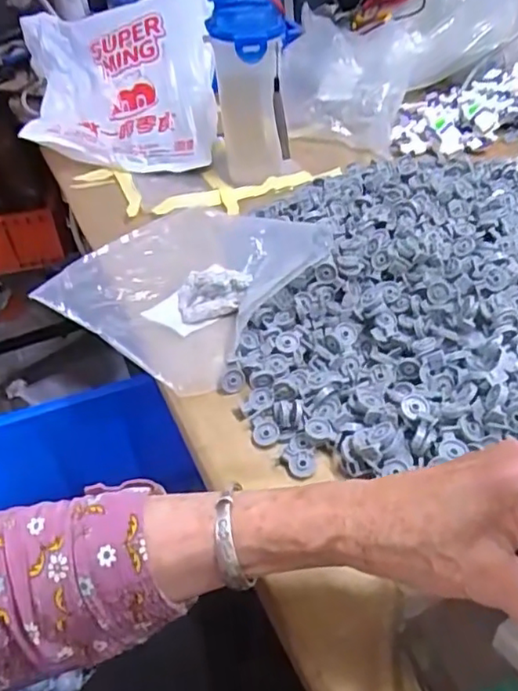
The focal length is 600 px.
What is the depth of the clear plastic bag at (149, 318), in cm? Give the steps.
Opposite edges: (320, 223), (177, 395)
Actual span ~ 20.8 cm
Span in the image = sqrt((320 - 177)**2 + (395 - 223)**2) = 224 px
Distance = focal length * actual span / span in the image = 600 * 20.8 / 224 = 55.7 cm
